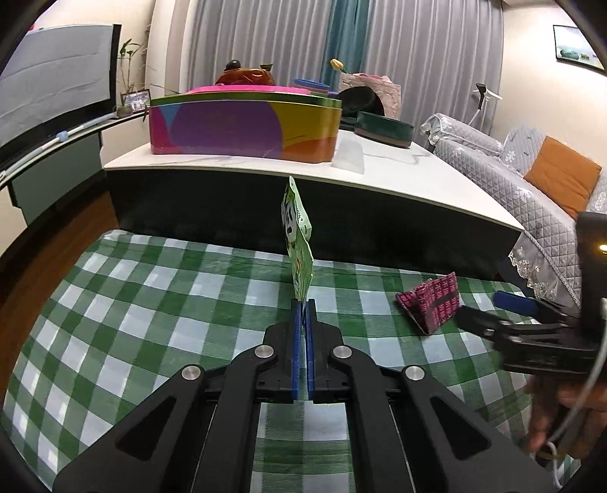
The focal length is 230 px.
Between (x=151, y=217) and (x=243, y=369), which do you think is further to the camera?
(x=151, y=217)

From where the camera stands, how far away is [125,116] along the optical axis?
93.5cm

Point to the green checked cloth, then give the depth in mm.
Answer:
(152, 303), 188 mm

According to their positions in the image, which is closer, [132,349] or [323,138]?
[132,349]

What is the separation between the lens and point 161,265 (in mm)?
228

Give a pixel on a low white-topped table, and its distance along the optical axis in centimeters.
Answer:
(398, 178), 25.1 centimeters

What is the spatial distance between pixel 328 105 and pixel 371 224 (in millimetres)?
134

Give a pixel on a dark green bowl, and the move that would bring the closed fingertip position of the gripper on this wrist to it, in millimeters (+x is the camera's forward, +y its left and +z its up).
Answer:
[383, 129], offset (318, -177, 296)

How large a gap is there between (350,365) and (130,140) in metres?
1.597

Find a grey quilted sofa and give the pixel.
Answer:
(513, 189)

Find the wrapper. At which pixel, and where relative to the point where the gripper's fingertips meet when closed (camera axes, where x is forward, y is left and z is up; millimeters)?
(431,303), offset (75, -129, -22)

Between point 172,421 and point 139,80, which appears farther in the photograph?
point 139,80

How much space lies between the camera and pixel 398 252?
10.15 inches

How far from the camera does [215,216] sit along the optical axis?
0.804 ft

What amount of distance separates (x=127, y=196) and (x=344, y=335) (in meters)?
0.303

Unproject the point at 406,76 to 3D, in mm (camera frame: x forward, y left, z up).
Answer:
(1460, -881, 1467)

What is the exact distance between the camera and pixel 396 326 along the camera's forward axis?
20.8 centimetres

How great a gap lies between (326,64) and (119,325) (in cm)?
202.7

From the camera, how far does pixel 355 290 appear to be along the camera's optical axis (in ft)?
0.794

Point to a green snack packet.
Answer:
[298,243]

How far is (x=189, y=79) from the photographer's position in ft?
4.828

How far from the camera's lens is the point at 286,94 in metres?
0.199

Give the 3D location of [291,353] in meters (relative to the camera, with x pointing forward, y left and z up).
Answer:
(0.081, 0.004, -0.040)
